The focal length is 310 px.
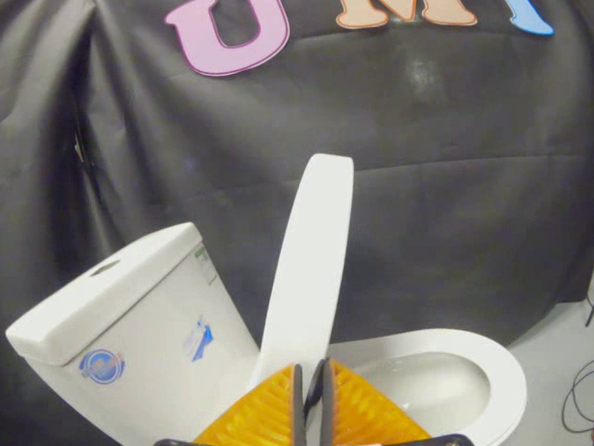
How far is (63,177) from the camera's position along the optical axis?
0.51 metres

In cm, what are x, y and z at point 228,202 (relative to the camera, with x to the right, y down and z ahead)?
(-16.6, -5.9, 72.8)

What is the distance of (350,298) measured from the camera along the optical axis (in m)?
0.76

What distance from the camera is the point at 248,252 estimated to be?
2.500ft

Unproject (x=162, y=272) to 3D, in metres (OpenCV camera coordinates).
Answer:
(-0.161, 0.064, 0.337)

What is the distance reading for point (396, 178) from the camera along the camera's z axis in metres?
0.65

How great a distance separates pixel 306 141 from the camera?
0.66 metres

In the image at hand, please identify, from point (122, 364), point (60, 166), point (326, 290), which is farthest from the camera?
point (60, 166)

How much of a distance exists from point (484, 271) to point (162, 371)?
75.0 centimetres

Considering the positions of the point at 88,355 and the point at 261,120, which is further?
the point at 261,120

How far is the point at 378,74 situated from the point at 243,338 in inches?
26.51

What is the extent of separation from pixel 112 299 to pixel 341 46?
68.8 cm

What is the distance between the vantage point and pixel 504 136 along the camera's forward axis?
570 mm

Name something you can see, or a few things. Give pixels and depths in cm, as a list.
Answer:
- tank (138, 327): 27.1 cm
- black cloth wall (451, 184): 63.4 cm
- floor (554, 361): 60.4 cm

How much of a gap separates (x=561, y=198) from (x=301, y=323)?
2.699 ft

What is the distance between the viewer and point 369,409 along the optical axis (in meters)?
0.09

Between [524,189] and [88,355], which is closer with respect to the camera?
[88,355]

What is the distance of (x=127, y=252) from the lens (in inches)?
15.30
